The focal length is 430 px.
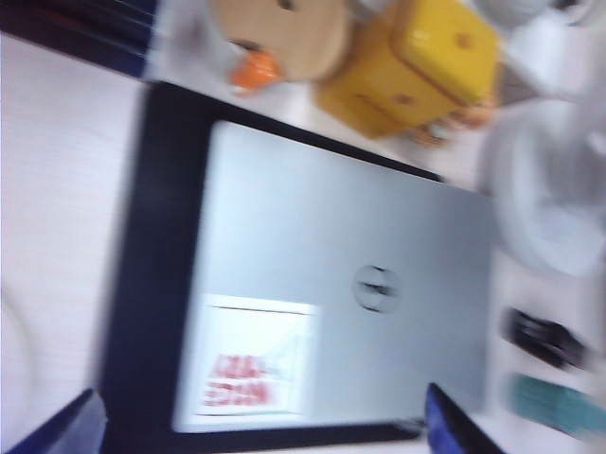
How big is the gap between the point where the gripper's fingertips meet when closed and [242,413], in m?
0.25

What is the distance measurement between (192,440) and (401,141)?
32.4cm

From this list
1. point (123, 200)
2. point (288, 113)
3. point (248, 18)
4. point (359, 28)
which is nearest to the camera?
point (248, 18)

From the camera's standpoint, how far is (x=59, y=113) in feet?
0.98

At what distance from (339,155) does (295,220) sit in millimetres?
74

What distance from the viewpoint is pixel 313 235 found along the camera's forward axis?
35.9cm

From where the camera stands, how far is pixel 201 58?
351 mm

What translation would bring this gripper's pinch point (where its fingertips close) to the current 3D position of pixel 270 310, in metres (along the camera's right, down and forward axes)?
(-0.021, 0.029, 0.239)

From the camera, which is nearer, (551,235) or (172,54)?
(172,54)

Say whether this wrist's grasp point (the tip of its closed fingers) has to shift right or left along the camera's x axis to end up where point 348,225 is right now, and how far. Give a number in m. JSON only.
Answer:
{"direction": "right", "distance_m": 0.044}

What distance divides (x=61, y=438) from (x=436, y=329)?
0.38m

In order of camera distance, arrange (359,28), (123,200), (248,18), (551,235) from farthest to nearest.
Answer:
(551,235)
(359,28)
(123,200)
(248,18)

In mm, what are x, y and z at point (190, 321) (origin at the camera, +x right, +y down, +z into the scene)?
(-87, 71, 320)

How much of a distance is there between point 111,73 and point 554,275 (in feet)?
1.60

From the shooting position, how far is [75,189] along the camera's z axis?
0.986ft

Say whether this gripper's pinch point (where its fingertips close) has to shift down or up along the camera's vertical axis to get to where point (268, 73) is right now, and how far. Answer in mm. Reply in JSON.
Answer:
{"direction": "up", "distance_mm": 137}

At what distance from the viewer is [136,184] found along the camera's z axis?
0.32 metres

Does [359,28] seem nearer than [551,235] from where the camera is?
Yes

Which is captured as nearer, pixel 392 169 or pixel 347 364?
pixel 347 364

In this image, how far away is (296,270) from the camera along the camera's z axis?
13.74 inches

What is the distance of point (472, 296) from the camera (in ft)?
1.45

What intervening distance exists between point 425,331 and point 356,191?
14.9 cm

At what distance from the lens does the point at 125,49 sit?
0.30m

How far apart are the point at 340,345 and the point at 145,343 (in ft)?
0.51

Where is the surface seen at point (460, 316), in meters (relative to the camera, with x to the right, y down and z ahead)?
(0.152, 0.091, 0.431)

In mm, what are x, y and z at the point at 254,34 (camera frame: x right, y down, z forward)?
(-36, -128, 289)

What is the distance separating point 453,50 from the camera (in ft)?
0.98
